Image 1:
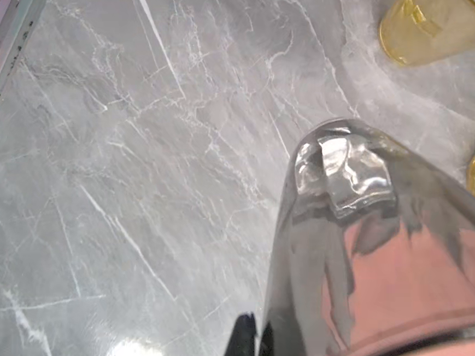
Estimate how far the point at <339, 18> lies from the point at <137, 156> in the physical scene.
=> Around 22.4 cm, point to point.
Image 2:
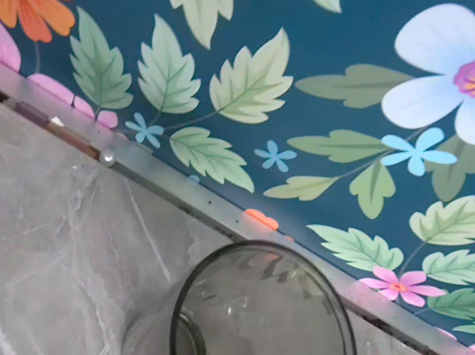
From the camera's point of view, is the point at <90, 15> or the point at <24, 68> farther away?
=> Probably the point at <24, 68>.
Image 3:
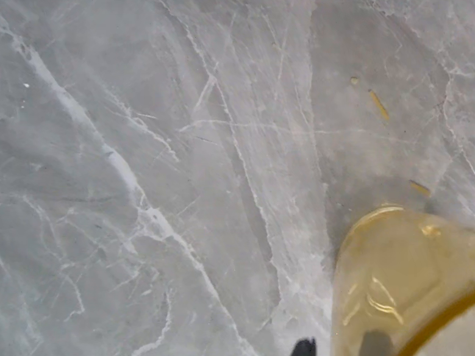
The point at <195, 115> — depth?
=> It's about 21.4 cm away.
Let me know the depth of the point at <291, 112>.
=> 20.8 cm from the camera.
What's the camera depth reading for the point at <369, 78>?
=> The depth is 20.1 cm.
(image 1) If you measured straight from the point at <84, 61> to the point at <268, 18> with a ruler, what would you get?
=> Somewhere around 17.2 cm.
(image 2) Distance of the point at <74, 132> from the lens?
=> Estimated at 32.5 cm.
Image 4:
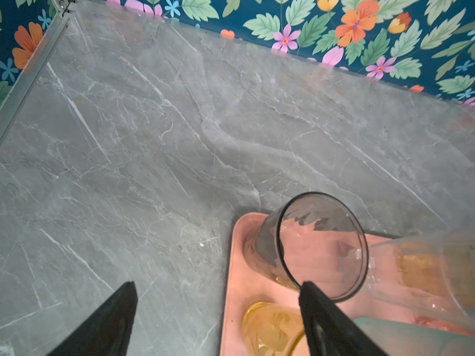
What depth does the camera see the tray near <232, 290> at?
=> About 27.0 cm.
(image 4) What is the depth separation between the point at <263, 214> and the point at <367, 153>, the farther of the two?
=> My estimate is 11.5 cm.
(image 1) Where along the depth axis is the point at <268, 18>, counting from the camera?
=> Looks like 33.4 cm.
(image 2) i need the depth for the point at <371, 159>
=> About 29.1 cm.
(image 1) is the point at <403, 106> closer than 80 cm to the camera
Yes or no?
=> Yes.
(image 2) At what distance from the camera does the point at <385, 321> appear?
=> Roughly 40.1 cm.
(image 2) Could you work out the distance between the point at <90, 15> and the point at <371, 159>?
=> Just about 19.9 cm.
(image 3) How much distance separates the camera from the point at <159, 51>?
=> The depth is 21.4 cm.
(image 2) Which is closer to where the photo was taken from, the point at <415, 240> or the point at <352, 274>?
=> Pretty sure it's the point at <415, 240>.
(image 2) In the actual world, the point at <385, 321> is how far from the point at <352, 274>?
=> ~5.0 cm
